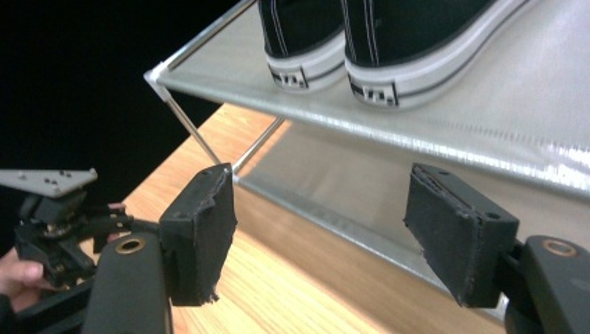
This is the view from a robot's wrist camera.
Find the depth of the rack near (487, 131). 151 mm
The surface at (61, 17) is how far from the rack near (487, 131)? 925 mm
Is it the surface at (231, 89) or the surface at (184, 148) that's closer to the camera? the surface at (231, 89)
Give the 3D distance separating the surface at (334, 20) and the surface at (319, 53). 23 mm
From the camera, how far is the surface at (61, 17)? 715 mm
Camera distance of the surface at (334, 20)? 197 mm
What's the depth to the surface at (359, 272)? 317 mm
